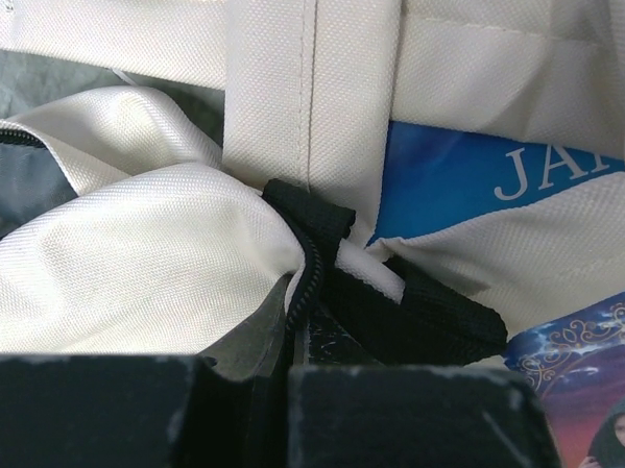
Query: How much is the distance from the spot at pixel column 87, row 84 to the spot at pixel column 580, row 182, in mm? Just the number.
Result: 168
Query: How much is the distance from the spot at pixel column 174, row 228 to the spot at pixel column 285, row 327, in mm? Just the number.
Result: 54
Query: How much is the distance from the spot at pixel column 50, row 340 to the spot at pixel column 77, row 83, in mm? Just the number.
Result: 98
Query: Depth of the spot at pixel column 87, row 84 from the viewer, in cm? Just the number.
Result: 15.2
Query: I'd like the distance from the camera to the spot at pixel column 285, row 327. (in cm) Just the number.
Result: 9.7
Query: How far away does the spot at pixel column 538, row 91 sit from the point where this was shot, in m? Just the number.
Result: 0.107
